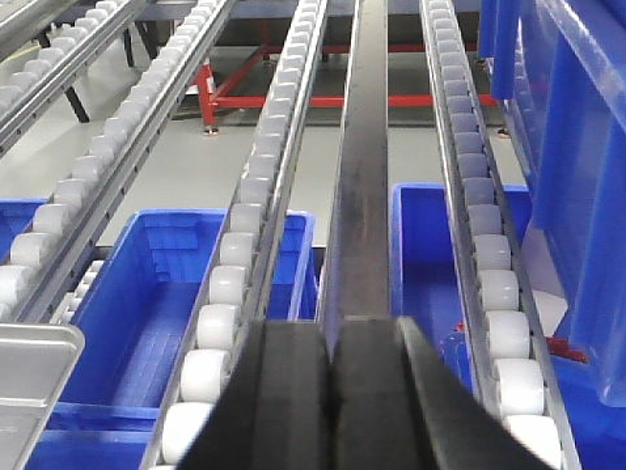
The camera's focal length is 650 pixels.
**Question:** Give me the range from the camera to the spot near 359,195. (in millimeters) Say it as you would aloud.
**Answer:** four hundred seventy-four millimetres

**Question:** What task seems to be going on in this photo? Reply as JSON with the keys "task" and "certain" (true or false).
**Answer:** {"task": "possibly handling or sorting items at a roller rack with plastic bins", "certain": false}

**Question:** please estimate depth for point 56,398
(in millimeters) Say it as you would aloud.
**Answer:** three hundred sixty-eight millimetres

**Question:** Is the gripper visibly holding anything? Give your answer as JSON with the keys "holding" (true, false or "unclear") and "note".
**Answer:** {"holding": "unclear", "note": "dark, blurry shapes at the bottom edge look like the gripper, and no held item can be made out"}

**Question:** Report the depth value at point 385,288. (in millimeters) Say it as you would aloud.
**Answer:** three hundred eighty-nine millimetres

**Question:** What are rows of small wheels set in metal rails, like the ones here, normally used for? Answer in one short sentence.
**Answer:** They let boxes or bins roll along easily.

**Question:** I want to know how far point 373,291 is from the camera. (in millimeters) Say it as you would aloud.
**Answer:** three hundred eighty-five millimetres

